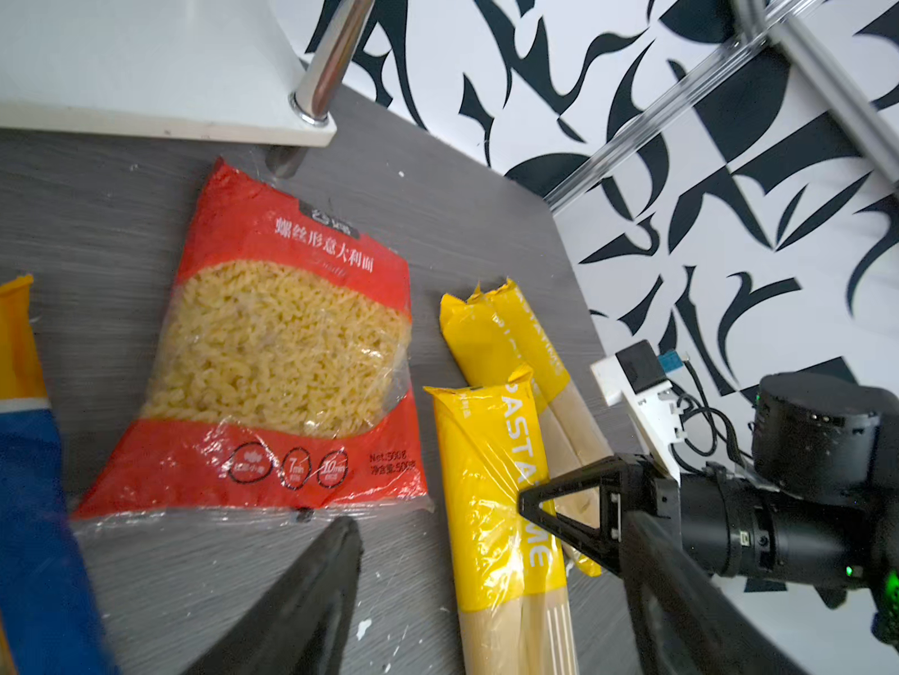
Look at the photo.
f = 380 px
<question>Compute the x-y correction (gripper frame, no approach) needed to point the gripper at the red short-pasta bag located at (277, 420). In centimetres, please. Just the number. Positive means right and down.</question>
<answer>[-12.2, 5.9]</answer>
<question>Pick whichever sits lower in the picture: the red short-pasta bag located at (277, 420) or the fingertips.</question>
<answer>the fingertips</answer>
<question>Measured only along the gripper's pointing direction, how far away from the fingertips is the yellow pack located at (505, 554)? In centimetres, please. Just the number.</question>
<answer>11.1</answer>
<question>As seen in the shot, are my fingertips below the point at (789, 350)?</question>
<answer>yes</answer>
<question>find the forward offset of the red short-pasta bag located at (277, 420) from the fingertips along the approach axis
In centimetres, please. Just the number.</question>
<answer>11.2</answer>
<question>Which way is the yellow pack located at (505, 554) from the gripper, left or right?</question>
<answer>right</answer>
